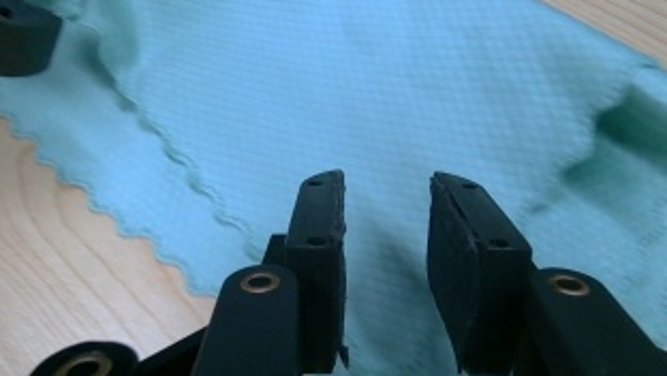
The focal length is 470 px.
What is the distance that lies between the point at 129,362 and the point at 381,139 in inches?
3.81

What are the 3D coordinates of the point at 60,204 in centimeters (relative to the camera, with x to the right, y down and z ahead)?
(-8.0, 0.5, 13.9)

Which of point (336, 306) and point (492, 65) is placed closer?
point (336, 306)

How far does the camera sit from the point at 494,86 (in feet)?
0.437

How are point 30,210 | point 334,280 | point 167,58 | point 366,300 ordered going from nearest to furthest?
1. point 334,280
2. point 366,300
3. point 30,210
4. point 167,58

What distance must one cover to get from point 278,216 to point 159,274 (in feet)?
0.117

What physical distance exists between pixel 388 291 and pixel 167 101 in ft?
0.309

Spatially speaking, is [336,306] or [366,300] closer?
[336,306]

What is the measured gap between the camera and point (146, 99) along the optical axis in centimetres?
15.5

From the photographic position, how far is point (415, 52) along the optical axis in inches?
5.73

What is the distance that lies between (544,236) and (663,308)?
33mm

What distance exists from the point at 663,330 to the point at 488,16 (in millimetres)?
96

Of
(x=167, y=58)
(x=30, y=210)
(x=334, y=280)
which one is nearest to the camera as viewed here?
(x=334, y=280)

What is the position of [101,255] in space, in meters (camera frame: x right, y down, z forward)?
(-0.064, 0.019, 0.131)

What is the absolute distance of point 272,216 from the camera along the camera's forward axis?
5.15 inches

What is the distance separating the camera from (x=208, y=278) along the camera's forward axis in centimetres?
12.5

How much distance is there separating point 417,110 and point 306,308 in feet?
0.281

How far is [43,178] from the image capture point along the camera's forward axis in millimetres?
144

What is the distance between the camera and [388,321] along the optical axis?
114mm

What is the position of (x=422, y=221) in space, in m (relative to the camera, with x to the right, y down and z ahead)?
(0.024, 0.009, 0.126)

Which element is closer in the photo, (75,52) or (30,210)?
(30,210)

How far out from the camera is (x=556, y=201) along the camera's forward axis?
0.126m

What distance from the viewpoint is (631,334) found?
5.5cm
